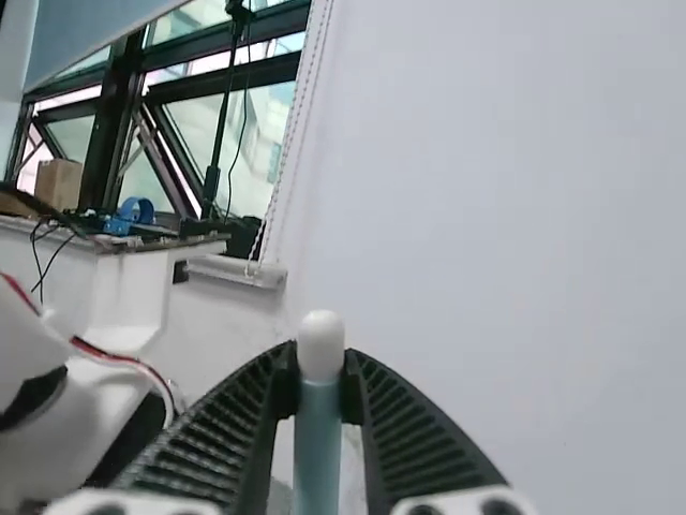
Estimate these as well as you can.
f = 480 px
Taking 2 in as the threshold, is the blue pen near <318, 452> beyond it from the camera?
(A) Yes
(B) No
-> (A) Yes
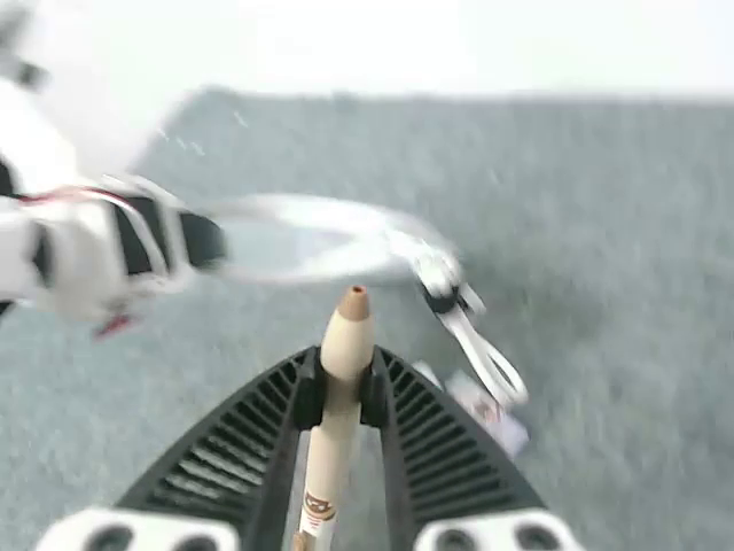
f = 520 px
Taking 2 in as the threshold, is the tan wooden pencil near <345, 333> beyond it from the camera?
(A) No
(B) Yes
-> (B) Yes
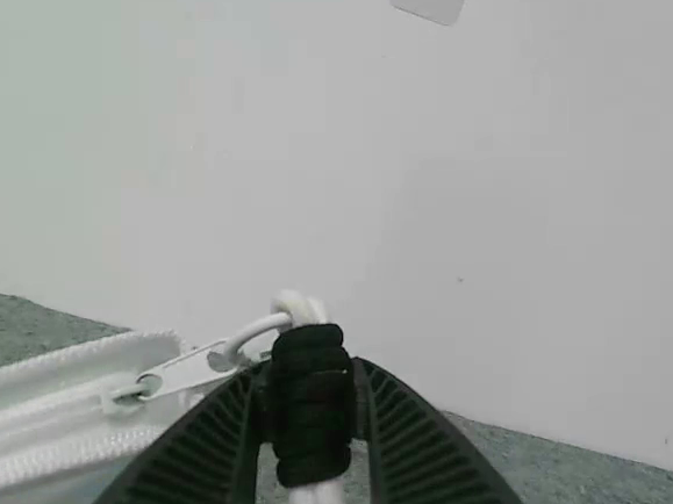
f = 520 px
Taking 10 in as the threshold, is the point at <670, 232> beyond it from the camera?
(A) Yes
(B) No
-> (A) Yes
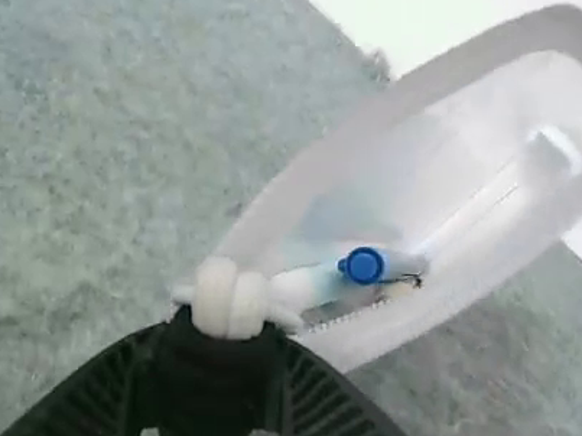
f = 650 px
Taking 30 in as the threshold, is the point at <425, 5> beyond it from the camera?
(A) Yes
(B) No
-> (B) No
